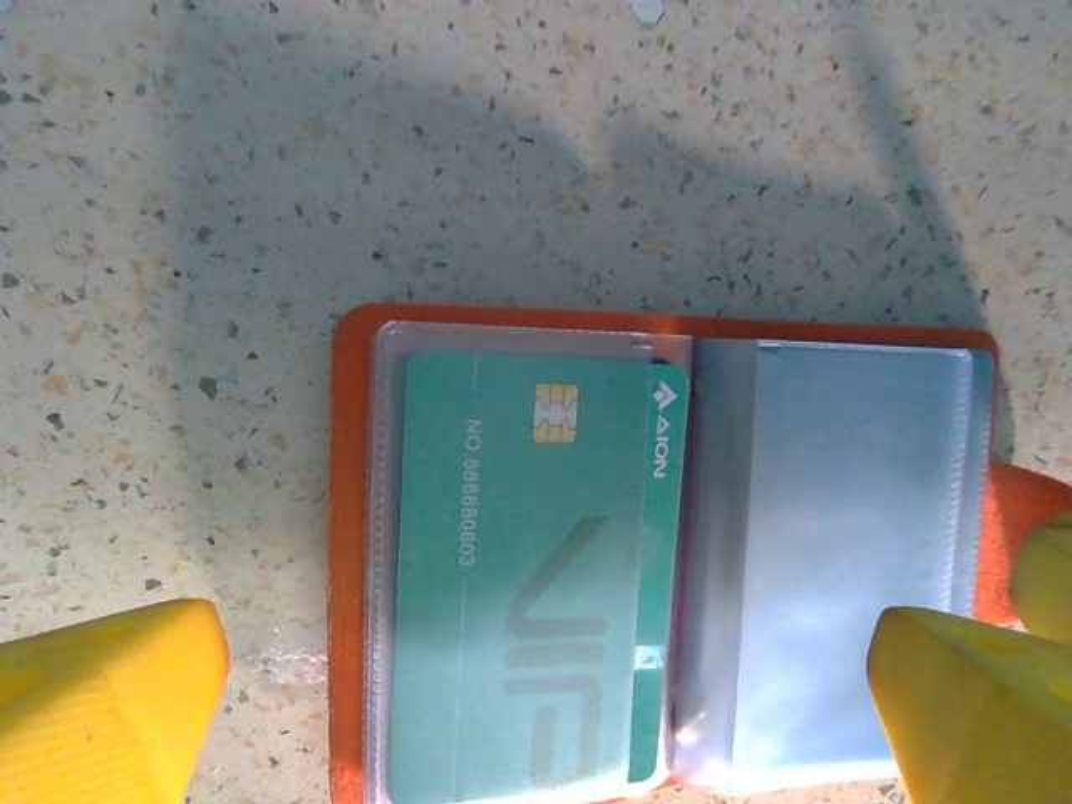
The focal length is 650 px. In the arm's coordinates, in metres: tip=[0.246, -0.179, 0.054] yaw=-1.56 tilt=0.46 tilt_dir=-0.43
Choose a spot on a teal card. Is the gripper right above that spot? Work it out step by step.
Teal card: at (541, 461)
Where the gripper would land: (514, 576)
Offset right in the picture ≈ 0.005 m
Offset up in the picture ≈ 0.022 m
Picture right, in the arm's axes = (cos(yaw), sin(yaw)) = (cos(-1.56), sin(-1.56)) = (0.011, -1.000)
Picture up, in the arm's axes = (-sin(yaw), cos(yaw)) = (1.000, 0.011)
Move = offset right × picture right + offset up × picture up = 0.005 × (0.011, -1.000) + 0.022 × (1.000, 0.011) = (0.022, -0.005) m
Target = tip + move = (0.246, -0.179) + (0.022, -0.005) = (0.268, -0.184) m
Distance to move = √(0.022² + (-0.005)²) = 0.023 m
Lined up (within 0.02 m)? 0.023 ≥ 0.02, so no
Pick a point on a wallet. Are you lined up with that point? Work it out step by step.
Wallet: at (627, 535)
Where the gripper would land: (514, 576)
Offset right in the picture ≈ 0.022 m
Offset up in the picture ≈ 0.007 m
Picture right, in the arm's axes = (cos(yaw), sin(yaw)) = (cos(-1.56), sin(-1.56)) = (0.011, -1.000)
Picture up, in the arm's axes = (-sin(yaw), cos(yaw)) = (1.000, 0.011)
Move = offset right × picture right + offset up × picture up = 0.022 × (0.011, -1.000) + 0.007 × (1.000, 0.011) = (0.007, -0.022) m
Target = tip + move = (0.246, -0.179) + (0.007, -0.022) = (0.253, -0.201) m
Distance to move = √(0.007² + (-0.022)²) = 0.023 m
Lined up (within 0.02 m)? 0.023 ≥ 0.02, so no
